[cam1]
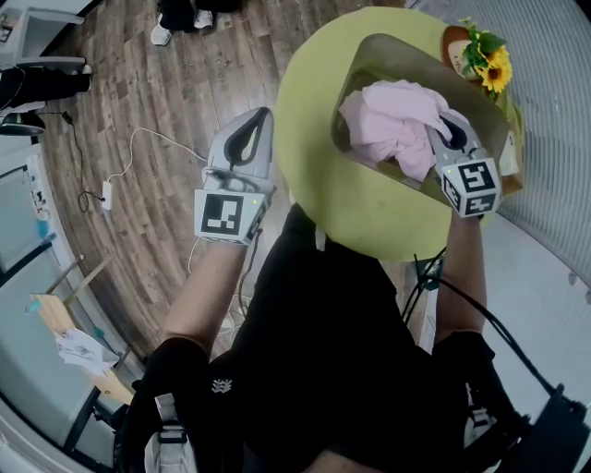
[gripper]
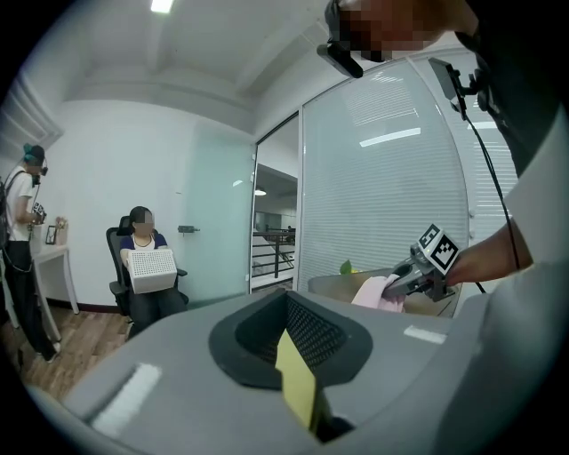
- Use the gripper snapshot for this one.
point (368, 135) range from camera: 73.3 centimeters
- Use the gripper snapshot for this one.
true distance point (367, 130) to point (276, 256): 228.8 centimeters
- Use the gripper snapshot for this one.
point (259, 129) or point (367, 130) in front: Point (367, 130)
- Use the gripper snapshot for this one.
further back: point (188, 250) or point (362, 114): Point (188, 250)
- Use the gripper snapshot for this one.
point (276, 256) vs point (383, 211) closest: Point (383, 211)
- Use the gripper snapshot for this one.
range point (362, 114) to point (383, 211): 75.1 centimeters
